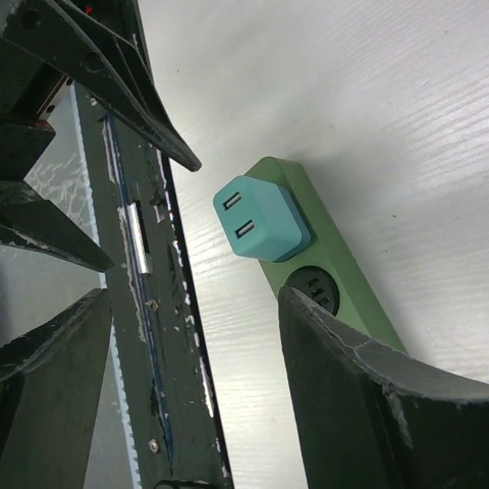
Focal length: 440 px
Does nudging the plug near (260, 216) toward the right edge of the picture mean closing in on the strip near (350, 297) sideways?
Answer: yes
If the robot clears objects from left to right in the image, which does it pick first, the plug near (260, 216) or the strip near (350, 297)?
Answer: the plug
